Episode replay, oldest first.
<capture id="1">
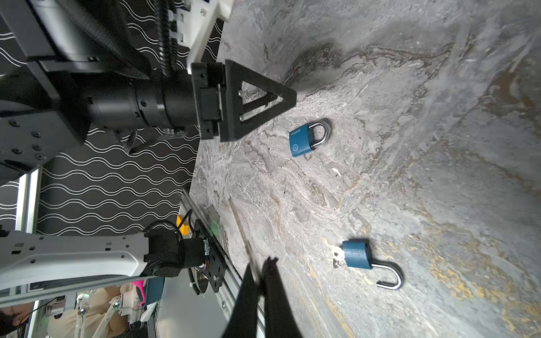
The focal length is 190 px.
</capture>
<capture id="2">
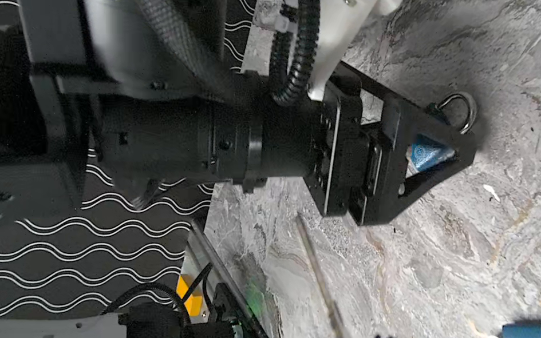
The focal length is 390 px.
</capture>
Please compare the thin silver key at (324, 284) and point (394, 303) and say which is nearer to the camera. point (394, 303)
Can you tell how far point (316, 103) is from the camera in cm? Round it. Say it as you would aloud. twenty-one centimetres
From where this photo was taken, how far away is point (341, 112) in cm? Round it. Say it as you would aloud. eighteen centimetres
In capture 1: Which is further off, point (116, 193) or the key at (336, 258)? point (116, 193)
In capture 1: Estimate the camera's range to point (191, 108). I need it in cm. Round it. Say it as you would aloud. nineteen centimetres
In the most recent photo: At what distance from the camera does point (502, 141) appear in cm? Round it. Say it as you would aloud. twenty-two centimetres
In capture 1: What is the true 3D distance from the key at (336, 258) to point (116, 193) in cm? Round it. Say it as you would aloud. sixty-seven centimetres
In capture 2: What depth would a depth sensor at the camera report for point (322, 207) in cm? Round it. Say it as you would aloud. twenty-one centimetres
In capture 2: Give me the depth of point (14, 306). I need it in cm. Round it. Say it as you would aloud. seventy-one centimetres
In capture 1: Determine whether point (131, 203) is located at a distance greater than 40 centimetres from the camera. yes
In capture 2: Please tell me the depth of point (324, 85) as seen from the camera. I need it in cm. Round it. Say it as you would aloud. twenty-one centimetres
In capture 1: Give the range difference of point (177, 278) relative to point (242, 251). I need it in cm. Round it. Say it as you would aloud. twenty-six centimetres
